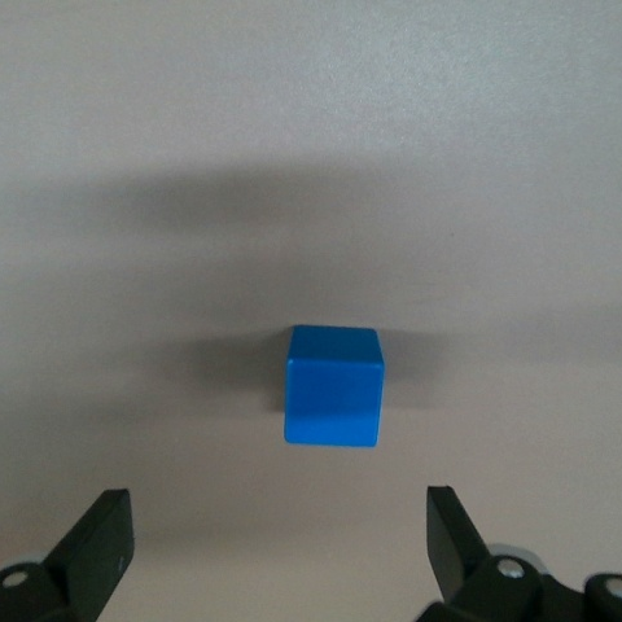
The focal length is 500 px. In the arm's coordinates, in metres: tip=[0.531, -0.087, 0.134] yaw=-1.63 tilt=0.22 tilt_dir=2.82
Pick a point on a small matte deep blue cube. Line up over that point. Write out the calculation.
Small matte deep blue cube: at (333, 363)
Going straight down, the gripper lands at: (300, 369)
Offset right in the image ≈ 0.017 m
Offset up in the image ≈ 0.003 m
Image right, in the arm's axes = (cos(yaw), sin(yaw)) = (cos(-1.63), sin(-1.63)) = (-0.059, -0.998)
Image up, in the arm's axes = (-sin(yaw), cos(yaw)) = (0.998, -0.059)
Move = offset right * image right + offset up * image up = 0.017 * (-0.059, -0.998) + 0.003 * (0.998, -0.059) = (0.002, -0.017) m
Goal = tip + move = (0.531, -0.087) + (0.002, -0.017) = (0.533, -0.104) m
Distance to move = sqrt(0.002^2 + (-0.017)^2) = 0.017 m
Lined up before the move (within 0.02 m)? 0.017 < 0.02, so yes
